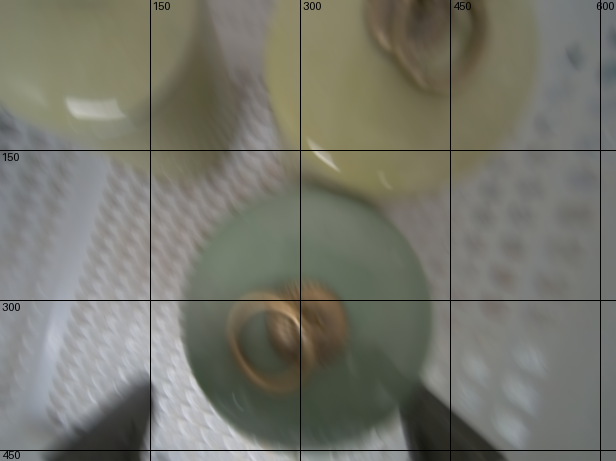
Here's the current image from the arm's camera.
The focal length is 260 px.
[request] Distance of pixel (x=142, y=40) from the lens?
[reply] around 7.5 centimetres
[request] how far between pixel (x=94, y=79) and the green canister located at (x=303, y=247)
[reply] around 7.9 centimetres
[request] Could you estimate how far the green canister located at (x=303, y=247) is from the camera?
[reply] around 8.0 centimetres
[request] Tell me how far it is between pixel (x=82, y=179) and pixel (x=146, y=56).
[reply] around 12.7 centimetres
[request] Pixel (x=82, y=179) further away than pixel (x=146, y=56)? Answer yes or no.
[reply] yes
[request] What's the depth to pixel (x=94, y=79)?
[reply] around 7.3 centimetres
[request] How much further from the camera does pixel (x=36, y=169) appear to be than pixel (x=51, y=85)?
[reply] around 5.8 centimetres
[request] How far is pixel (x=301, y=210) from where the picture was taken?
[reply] around 8.2 centimetres
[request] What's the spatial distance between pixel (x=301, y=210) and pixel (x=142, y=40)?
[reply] around 6.8 centimetres
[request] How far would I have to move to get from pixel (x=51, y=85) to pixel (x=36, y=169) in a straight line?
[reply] around 9.5 centimetres
